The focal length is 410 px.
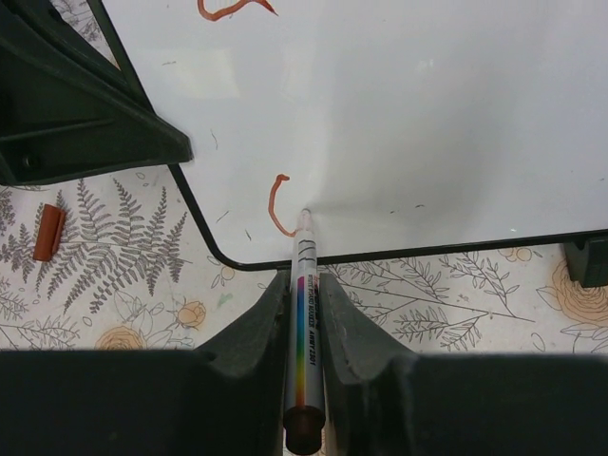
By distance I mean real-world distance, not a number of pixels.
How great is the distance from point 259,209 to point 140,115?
0.072 metres

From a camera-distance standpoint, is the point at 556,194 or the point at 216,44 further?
the point at 556,194

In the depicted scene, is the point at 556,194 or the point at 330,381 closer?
the point at 330,381

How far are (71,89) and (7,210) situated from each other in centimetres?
20.3

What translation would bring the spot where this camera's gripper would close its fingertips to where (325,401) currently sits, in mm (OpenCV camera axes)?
(4, 21, -53)

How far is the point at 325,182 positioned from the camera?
0.201m

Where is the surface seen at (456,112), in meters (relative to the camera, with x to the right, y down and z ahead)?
(0.064, -0.048, 0.172)

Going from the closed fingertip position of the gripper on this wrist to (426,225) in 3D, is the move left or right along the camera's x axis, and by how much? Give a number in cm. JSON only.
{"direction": "right", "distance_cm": 6.2}

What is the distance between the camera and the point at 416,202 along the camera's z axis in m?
0.202

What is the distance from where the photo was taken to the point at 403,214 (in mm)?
208

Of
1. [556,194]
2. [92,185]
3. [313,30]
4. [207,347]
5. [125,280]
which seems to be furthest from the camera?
[92,185]

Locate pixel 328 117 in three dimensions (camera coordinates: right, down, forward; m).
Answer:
(0.011, -0.048, 0.179)

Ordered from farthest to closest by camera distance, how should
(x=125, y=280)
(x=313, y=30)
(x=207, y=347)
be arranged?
(x=125, y=280) → (x=313, y=30) → (x=207, y=347)

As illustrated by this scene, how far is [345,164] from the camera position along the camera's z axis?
0.633ft

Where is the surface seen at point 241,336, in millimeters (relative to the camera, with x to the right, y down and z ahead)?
(-13, 23, 87)

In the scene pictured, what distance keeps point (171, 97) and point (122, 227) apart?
147 mm

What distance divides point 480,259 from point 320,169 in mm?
116

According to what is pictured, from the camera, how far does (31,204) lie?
0.317m

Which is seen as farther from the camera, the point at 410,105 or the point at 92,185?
the point at 92,185

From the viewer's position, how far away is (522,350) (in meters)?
0.223

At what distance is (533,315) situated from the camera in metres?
0.226

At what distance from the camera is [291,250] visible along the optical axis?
0.230 metres

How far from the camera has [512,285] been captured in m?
0.233

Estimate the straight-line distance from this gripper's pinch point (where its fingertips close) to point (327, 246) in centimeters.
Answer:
7.9

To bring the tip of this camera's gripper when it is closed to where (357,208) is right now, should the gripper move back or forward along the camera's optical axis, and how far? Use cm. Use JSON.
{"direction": "forward", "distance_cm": 5.9}

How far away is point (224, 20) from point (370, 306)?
0.556 feet

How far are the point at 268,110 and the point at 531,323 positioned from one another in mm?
183
